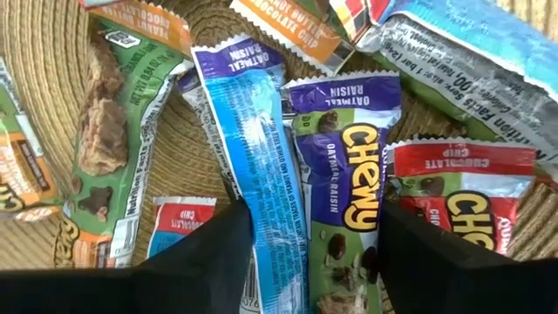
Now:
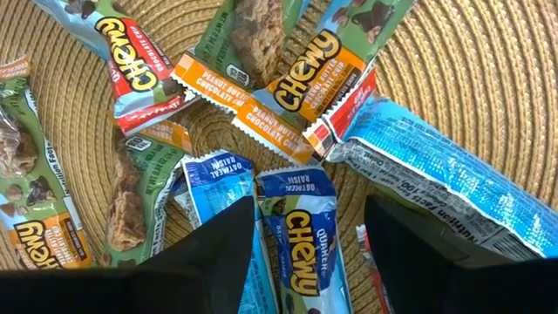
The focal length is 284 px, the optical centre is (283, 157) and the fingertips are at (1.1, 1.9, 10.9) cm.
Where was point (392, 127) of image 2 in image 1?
[448, 2]
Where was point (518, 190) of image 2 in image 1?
out of view
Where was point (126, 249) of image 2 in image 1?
[102, 174]
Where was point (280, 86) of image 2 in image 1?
out of view
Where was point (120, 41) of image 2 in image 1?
out of view
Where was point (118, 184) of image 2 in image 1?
[93, 89]
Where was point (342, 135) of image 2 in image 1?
[380, 14]
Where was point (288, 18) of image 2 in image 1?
out of view
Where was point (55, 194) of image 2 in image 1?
[3, 108]
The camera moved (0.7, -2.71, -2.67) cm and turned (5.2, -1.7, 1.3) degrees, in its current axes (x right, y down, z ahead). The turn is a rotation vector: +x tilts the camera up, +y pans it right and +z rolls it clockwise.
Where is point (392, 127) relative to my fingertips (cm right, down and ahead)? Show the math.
Same point in image 1: (448, 2)
Lens distortion: small
Without the rotation = (448, 2) rotated by (-5.2, 1.7, -1.3) degrees = (449, 28)
Shift in y = 28 - 127 = -99 px
Pixels from centre = 28 - 157 = -129 px
Depth = (focal length · move down - pixels from centre · move ahead) / shift = (284 · (-2.71) - (-129) · (-2.67)) / (-99) = (-769.64 - 344.43) / (-99) = -1114.07 / (-99) = 11.3 cm
Right of the camera = (x - centre x) · depth / focal length = (392 - 283) · 11.3 / 284 = 4.3 cm
Down from the camera = (y - centre y) · depth / focal length = (127 - 157) · 11.3 / 284 = -1.2 cm
Offset = (right, down, depth) - fingertips = (4.3, -1.2, 11.3) - (1.1, 1.9, 10.9) = (3.2, -3.1, 0.4) cm
Between the fingers? no
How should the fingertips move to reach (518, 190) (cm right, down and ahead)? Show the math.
Same point in image 1: out of view, so can't triangulate
Depth ≈ 10.5 cm
Right of the camera = (x - centre x) · depth / focal length = (518 - 283) · 10.5 / 284 = 8.7 cm
Down from the camera = (y - centre y) · depth / focal length = (190 - 157) · 10.5 / 284 = 1.2 cm
Offset = (right, down, depth) - fingertips = (8.7, 1.2, 10.5) - (1.1, 1.9, 10.9) = (7.6, -0.7, -0.4) cm
Between the fingers? no
